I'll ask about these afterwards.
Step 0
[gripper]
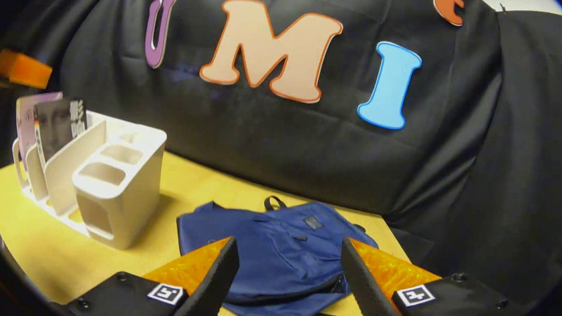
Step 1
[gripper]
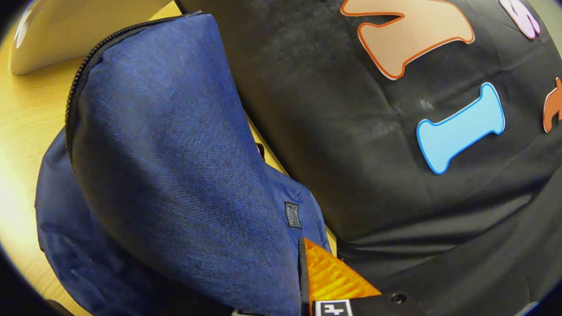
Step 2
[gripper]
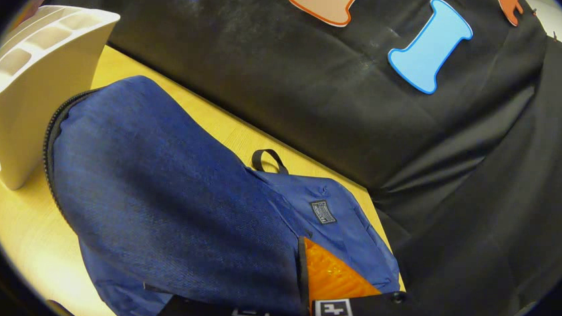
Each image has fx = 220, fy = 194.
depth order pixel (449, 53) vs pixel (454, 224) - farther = pixel (454, 224)
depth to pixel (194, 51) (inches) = 17.5
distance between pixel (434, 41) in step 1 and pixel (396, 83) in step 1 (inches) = 6.7
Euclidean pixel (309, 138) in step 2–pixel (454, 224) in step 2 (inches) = 28.5
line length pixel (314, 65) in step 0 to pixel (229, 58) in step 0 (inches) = 10.5
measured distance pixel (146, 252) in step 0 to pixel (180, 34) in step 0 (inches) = 28.8
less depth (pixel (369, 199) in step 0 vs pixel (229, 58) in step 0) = pixel (229, 58) in step 0
